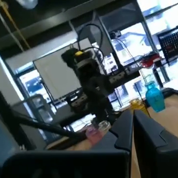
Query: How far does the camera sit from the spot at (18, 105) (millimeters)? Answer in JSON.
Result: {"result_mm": 3083}
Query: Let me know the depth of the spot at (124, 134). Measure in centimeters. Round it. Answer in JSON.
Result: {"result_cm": 7}
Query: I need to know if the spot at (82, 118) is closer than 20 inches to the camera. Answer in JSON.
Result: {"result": false}
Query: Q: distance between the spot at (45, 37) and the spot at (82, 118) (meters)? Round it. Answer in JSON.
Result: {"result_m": 2.69}
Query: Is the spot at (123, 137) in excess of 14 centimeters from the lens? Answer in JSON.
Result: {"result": false}
